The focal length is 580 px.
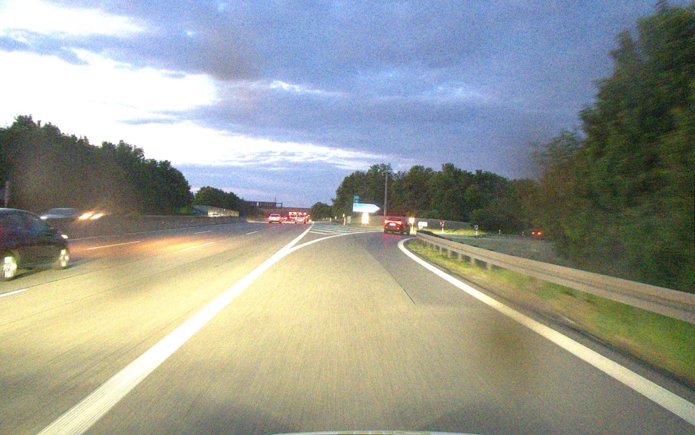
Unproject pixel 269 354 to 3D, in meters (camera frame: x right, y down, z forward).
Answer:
(-0.88, 1.41, 6.16)

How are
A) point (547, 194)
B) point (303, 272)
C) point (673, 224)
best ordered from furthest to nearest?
point (547, 194), point (303, 272), point (673, 224)

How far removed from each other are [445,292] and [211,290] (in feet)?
15.0

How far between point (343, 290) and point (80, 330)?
17.5ft

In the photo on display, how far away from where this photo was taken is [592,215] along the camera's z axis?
18775 millimetres

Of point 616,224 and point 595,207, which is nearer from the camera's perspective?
point 616,224

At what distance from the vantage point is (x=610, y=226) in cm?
1721

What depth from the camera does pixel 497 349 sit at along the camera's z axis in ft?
21.7

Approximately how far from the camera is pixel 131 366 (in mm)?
5610

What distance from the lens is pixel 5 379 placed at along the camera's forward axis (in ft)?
17.3

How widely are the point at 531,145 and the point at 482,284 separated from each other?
11226 millimetres

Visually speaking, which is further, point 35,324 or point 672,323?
point 35,324

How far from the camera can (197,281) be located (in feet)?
41.2

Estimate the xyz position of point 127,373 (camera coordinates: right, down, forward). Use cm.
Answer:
(-211, 142, 547)

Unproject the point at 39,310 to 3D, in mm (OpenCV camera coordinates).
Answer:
(-4715, 1389, 8794)

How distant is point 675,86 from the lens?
18508 mm

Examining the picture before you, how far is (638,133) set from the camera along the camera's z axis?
1847 centimetres

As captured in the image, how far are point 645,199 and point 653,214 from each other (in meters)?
2.82

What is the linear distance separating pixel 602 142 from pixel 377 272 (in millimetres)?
10123

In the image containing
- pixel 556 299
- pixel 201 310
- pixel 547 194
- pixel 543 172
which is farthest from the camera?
pixel 547 194

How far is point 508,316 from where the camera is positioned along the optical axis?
895 centimetres

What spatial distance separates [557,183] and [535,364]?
19.8 metres

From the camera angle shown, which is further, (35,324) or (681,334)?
(35,324)
